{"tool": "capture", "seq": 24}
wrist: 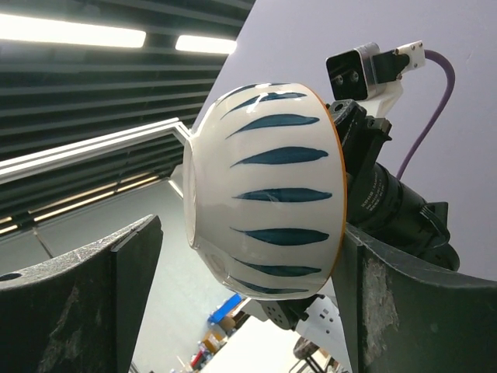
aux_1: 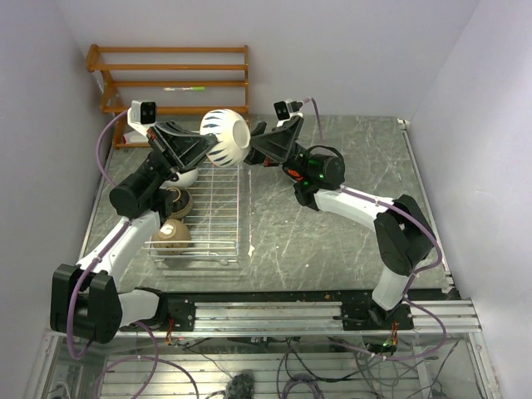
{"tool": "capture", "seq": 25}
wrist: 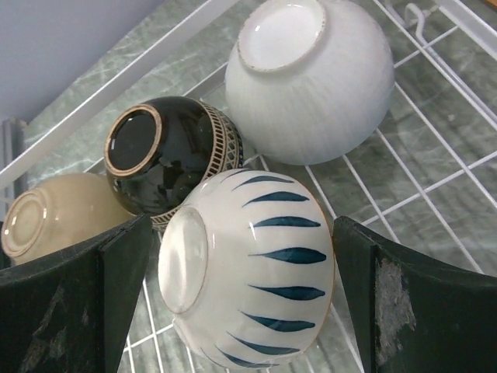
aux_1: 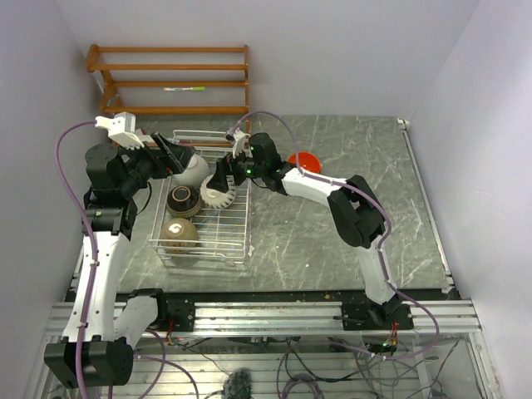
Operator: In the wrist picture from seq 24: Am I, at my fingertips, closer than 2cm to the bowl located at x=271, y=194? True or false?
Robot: False.
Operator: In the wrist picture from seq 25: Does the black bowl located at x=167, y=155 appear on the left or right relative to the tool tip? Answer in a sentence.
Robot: Pretty sure it's left.
